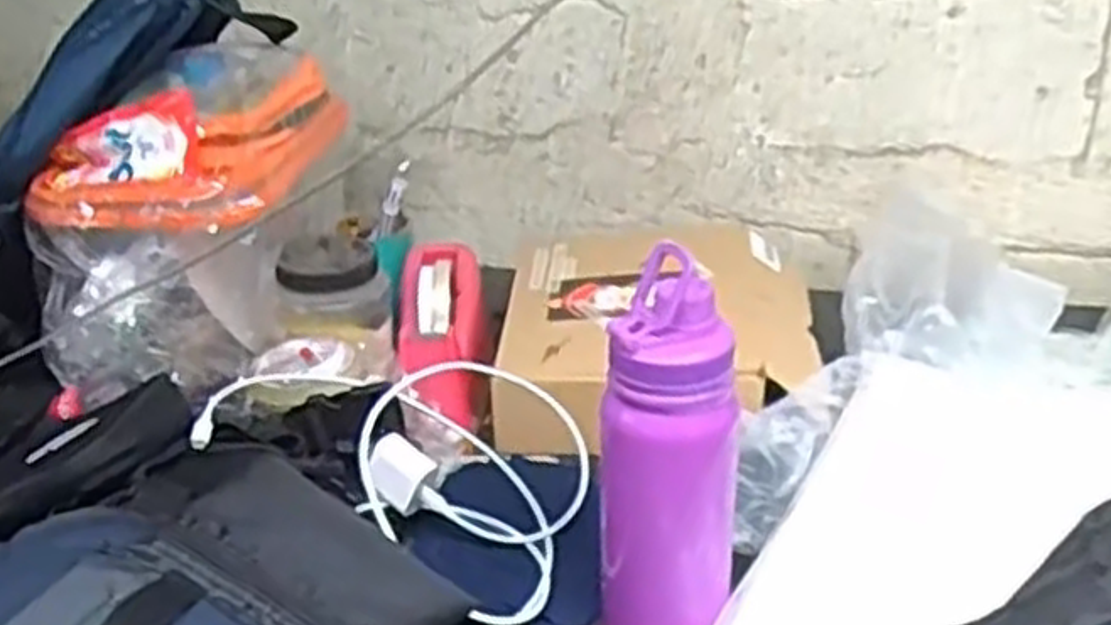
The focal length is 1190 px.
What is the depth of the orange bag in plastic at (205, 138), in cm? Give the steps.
Opposite edges: (56, 228), (303, 52)
Real span ≈ 26.1 cm
Apparent span = sqrt((303 - 56)^2 + (228 - 52)^2) = 303 px
Distance = focal length * real span / apparent span = 1190 * 26.1 / 303 = 102.5 cm
